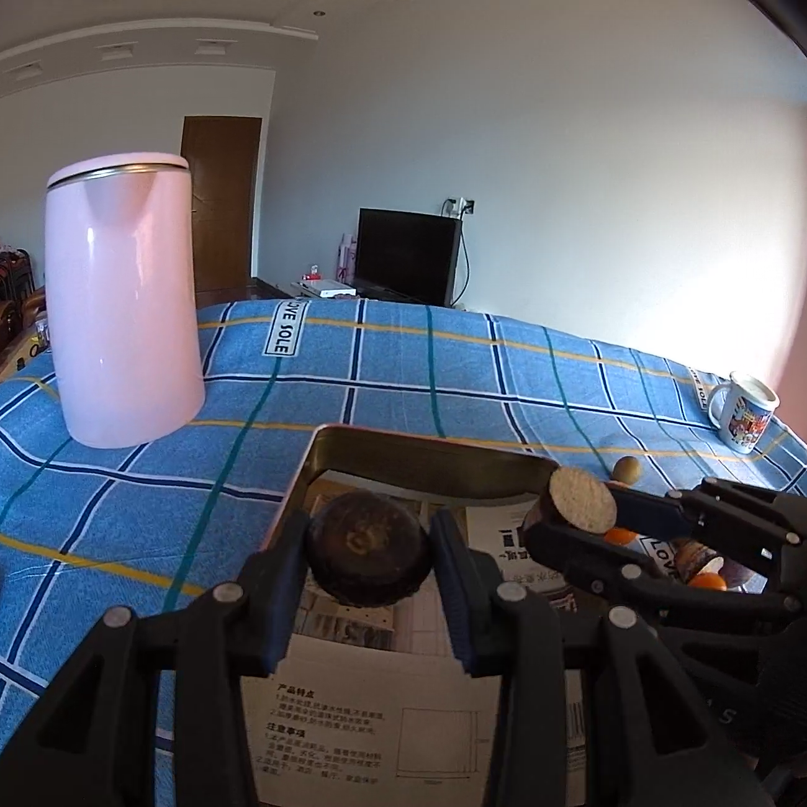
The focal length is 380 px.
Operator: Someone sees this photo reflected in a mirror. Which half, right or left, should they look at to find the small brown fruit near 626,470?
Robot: left
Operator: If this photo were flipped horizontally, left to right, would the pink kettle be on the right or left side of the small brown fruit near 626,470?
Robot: right
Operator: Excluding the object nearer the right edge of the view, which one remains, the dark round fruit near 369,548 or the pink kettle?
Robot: the pink kettle
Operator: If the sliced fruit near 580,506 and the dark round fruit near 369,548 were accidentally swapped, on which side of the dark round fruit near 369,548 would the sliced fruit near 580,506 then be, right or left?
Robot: left
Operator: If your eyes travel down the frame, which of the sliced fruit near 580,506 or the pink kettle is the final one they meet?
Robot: the sliced fruit
